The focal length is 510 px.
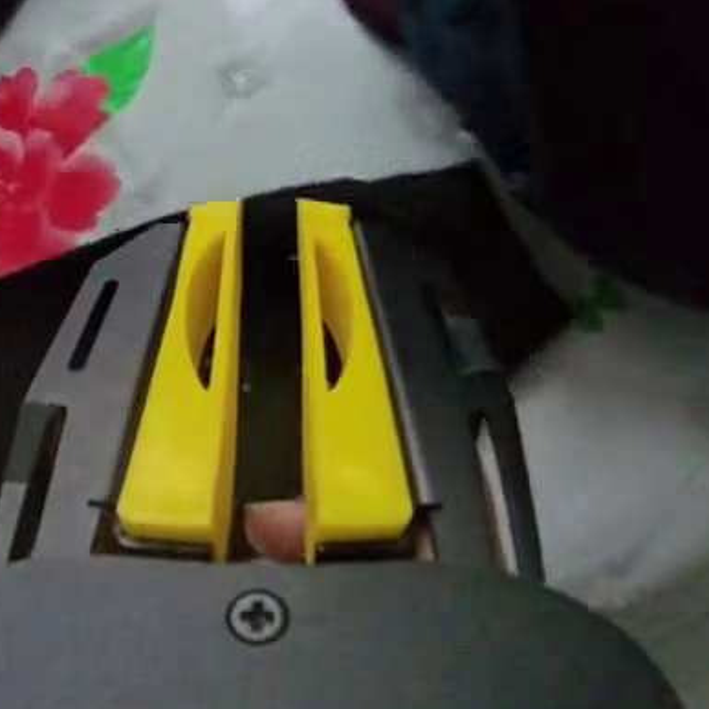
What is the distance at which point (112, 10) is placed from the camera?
0.976ft

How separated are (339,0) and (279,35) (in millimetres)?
48

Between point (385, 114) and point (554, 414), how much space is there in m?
0.191

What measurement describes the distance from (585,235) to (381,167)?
0.123m

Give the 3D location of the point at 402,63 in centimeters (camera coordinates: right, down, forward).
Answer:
(3.5, -17.1, 27.6)

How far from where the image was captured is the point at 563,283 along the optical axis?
0.269m

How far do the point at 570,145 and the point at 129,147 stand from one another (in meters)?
0.264

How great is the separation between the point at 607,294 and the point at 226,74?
266 millimetres

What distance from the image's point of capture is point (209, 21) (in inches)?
11.38

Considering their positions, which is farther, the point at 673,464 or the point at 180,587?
the point at 673,464

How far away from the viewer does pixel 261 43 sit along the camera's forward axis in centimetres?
28.4

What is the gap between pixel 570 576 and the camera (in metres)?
0.271

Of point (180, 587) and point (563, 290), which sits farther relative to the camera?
point (563, 290)

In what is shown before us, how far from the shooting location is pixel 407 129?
275 millimetres

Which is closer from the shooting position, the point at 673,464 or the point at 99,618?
the point at 99,618

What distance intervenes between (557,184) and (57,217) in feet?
0.985

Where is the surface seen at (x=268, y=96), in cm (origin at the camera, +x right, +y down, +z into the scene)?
(-4.9, -15.7, 28.3)

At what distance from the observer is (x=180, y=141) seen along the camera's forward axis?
28.8 centimetres

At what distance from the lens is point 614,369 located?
27.2 cm

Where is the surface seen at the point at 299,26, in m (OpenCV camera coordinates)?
(-0.028, -0.208, 0.283)

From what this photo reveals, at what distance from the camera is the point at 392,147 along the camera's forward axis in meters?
0.276
